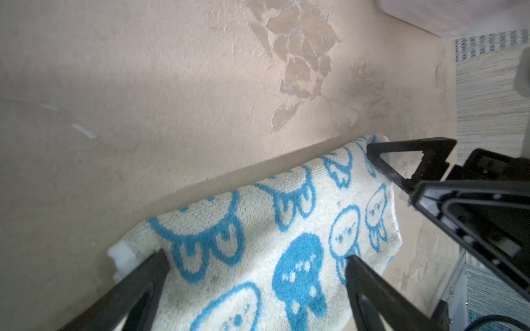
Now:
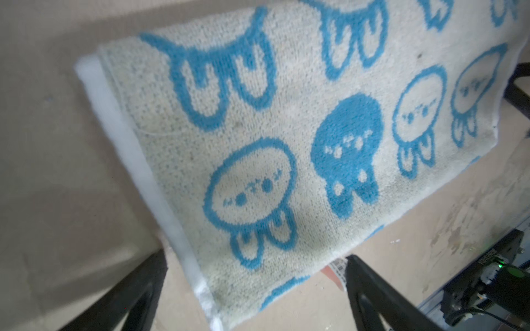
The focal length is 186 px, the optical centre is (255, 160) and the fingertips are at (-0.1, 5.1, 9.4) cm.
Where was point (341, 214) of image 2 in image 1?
out of view
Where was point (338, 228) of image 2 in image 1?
out of view
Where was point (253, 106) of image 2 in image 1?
[227, 264]
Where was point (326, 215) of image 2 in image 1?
out of view
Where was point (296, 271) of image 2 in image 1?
out of view
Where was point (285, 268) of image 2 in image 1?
out of view
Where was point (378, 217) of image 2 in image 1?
[328, 330]
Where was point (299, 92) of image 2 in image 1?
[262, 246]
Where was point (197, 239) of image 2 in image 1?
out of view
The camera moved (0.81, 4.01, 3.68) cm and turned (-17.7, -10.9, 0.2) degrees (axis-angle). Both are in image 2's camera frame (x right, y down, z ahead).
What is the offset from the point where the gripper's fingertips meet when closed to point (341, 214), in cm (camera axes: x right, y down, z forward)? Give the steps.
Same point in image 1: out of view, so can't triangulate
Depth by eye ~ 11.6 cm
Right of the camera ~ 5.4 cm
Down from the camera ~ 3.2 cm
Offset = (right, down, depth) - fingertips = (5.4, 3.2, 11.6) - (-0.1, 5.1, 9.4) = (5.5, -1.9, 2.2) cm
Is that point where the fingertips would close? no
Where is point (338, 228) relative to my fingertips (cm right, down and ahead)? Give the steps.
Same point in image 1: out of view, so can't triangulate
Depth by eye ~ 11.6 cm
Right of the camera ~ 5.2 cm
Down from the camera ~ 4.0 cm
Offset = (right, down, depth) - fingertips = (5.2, 4.0, 11.6) - (-0.1, 5.1, 9.4) = (5.3, -1.1, 2.2) cm
Is that point where the fingertips would close? no
